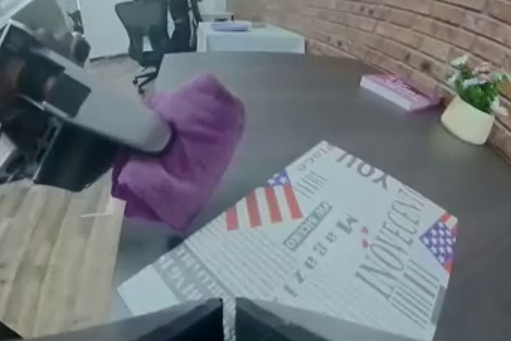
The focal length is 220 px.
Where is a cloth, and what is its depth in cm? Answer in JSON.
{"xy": [184, 153], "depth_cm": 14.5}
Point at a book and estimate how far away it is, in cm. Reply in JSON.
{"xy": [333, 238], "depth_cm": 15.8}
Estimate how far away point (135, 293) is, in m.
0.126
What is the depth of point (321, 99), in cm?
43.6
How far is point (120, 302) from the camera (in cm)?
13.1
